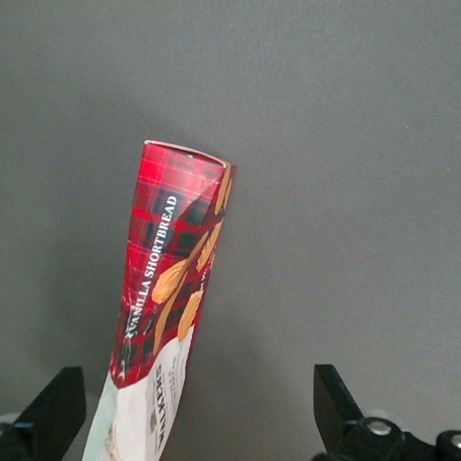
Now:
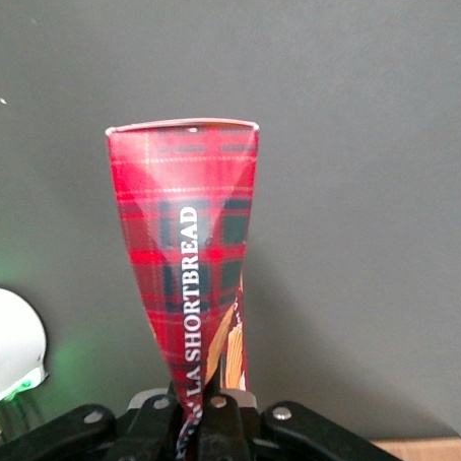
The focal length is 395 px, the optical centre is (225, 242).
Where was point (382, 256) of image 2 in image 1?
[419, 318]
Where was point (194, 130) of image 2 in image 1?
moved
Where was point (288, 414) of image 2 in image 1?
on the gripper
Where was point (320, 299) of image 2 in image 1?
hidden
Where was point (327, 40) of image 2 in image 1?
out of view
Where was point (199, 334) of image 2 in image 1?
moved
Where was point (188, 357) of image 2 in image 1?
moved
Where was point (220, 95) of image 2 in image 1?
[181, 51]
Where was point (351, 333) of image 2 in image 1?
hidden
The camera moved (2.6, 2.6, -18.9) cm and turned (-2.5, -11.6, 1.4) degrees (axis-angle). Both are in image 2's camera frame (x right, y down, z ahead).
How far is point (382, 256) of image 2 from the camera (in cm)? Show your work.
In image 1: (419, 318)
Lens distortion: small
Without the rotation = (419, 318) rotated by (2.5, 11.6, -1.4) degrees = (531, 303)
Parallax in x = 531 - 382 = 149 px
Pixels from centre = 531 - 225 = 306 px
Depth = (focal length * move right - pixels from centre * move ahead) / parallax = (395 * 2.6 - 306 * (-18.9)) / 149 = (1027 - (-5783.4)) / 149 = 6810.4 / 149 = 45.7 cm
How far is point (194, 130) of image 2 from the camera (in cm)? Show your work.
In image 1: it moved, so can't triangulate
Estimated depth ≈ 9.5 cm
